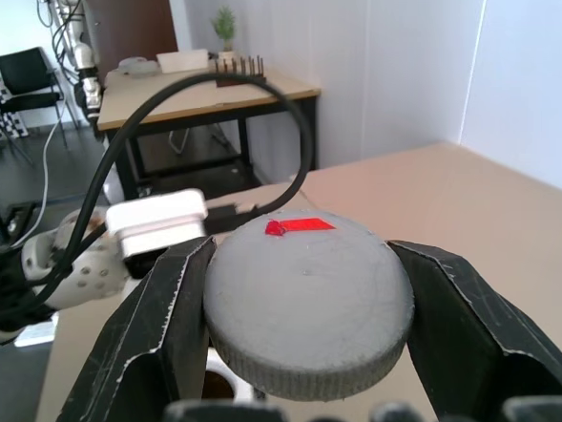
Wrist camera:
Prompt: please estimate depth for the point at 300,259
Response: That's 0.088 metres.

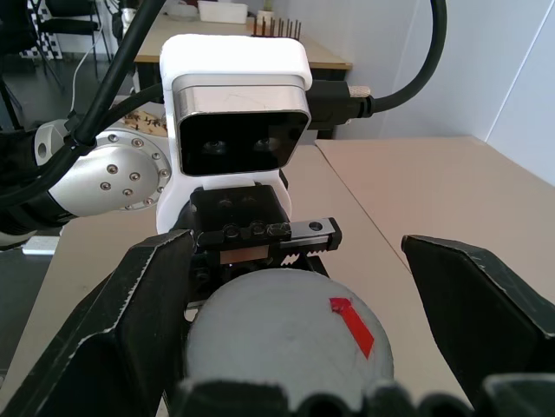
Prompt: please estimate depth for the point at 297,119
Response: That's 0.111 metres.

